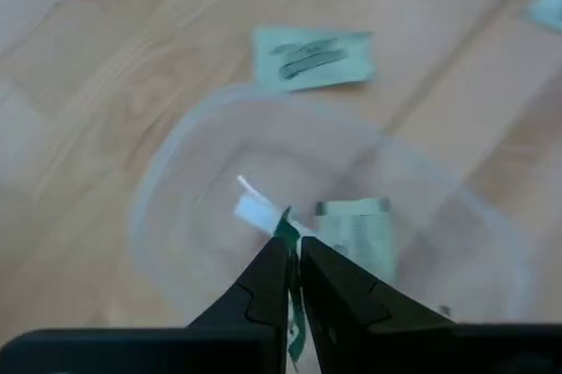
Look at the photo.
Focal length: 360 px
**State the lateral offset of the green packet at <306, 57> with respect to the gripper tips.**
Should be 1.6 cm right.

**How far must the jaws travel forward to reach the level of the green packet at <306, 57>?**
That'd be 10.4 cm.

